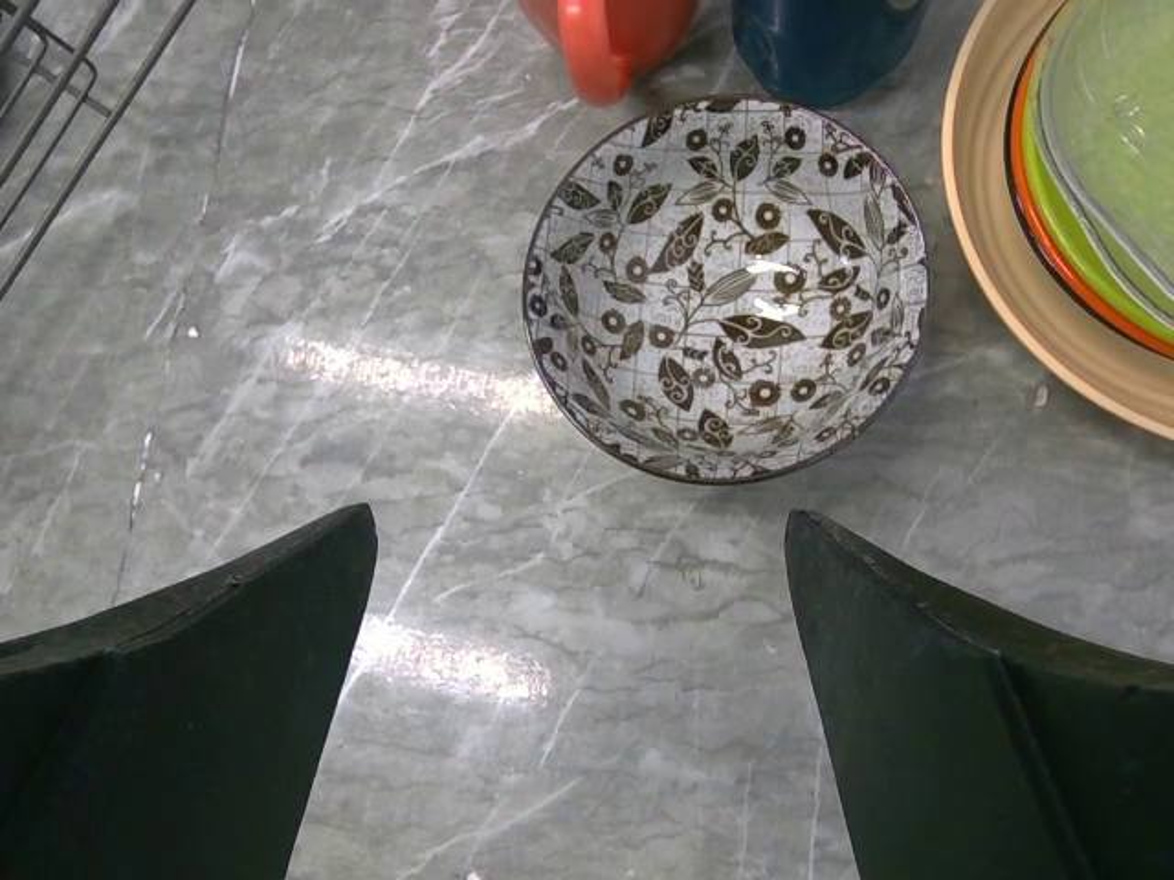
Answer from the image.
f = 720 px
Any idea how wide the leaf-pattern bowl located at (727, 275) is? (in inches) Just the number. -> 4.6
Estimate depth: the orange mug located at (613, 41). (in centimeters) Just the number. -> 20.4
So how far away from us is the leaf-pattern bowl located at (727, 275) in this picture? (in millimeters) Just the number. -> 256
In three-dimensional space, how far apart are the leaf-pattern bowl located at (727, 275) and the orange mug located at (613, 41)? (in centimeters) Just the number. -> 8.7
